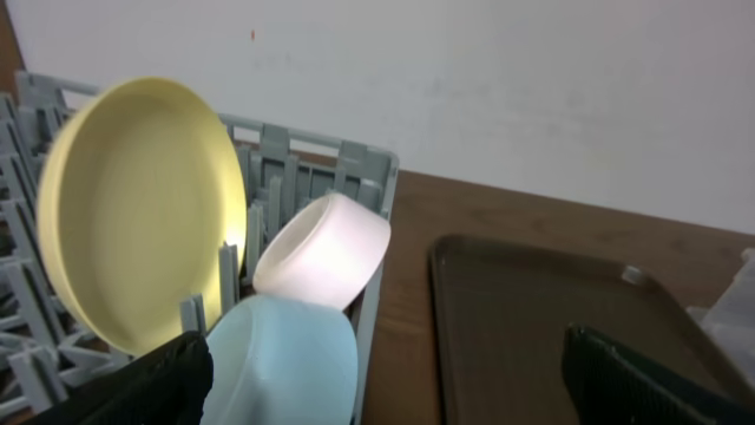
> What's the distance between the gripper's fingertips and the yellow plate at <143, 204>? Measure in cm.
24.2 cm
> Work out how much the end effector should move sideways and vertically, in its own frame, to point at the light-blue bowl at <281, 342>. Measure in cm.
left by 4.5 cm; down by 5.8 cm
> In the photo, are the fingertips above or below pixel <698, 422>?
above
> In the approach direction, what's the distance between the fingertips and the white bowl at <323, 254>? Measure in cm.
14.9 cm
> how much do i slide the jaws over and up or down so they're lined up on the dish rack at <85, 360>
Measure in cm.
left by 21.1 cm; down by 14.2 cm
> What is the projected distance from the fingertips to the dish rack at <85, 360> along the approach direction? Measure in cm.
12.5 cm
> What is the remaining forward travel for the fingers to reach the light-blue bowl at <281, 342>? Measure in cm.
6.0 cm
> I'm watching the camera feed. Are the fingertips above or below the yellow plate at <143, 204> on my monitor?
below
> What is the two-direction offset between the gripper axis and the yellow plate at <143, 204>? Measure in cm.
left by 16.6 cm; down by 4.0 cm
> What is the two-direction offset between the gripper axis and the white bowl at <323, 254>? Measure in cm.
left by 3.8 cm; down by 6.6 cm
